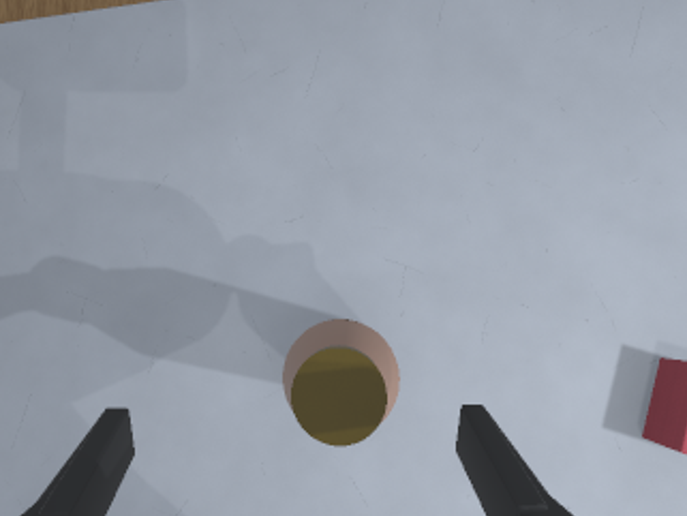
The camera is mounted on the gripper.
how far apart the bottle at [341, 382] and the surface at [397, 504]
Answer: The distance is about 17.8cm.
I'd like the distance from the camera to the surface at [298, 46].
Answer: That's 31.9cm.
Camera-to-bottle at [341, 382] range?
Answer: The depth is 14.3cm.
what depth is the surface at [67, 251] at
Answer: Roughly 30.0cm from the viewpoint.
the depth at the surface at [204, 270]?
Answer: It's about 29.8cm away.
